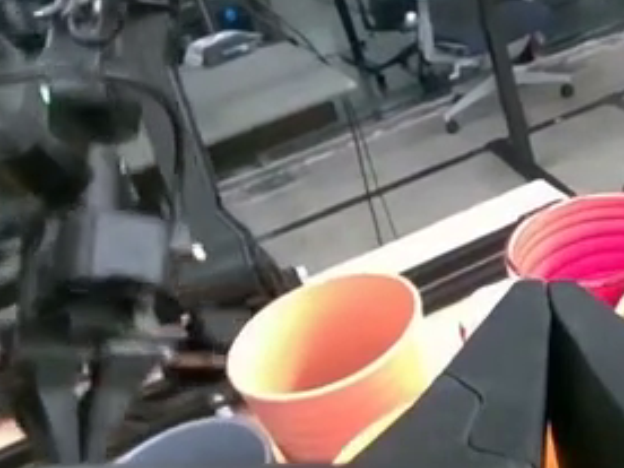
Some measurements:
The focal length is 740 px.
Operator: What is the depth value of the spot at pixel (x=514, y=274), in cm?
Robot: 37 cm
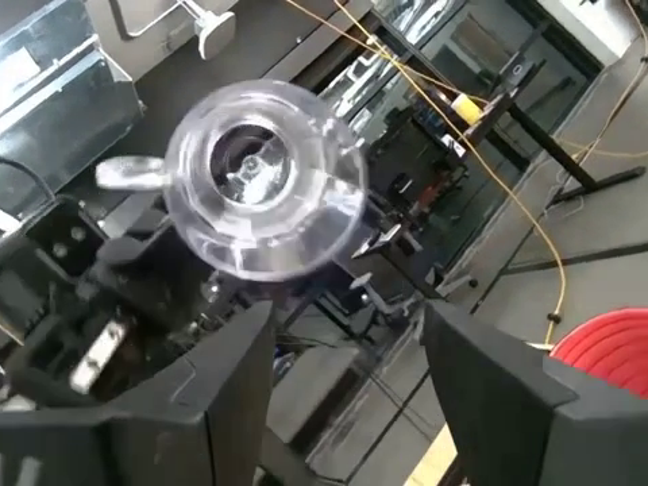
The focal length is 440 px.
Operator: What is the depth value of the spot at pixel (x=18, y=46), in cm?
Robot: 205 cm
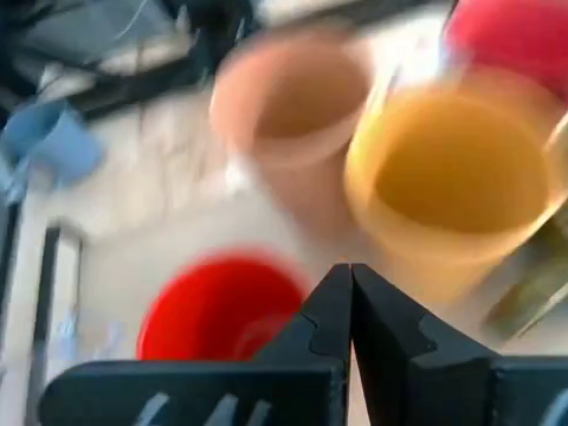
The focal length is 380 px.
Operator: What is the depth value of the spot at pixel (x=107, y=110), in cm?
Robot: 65 cm
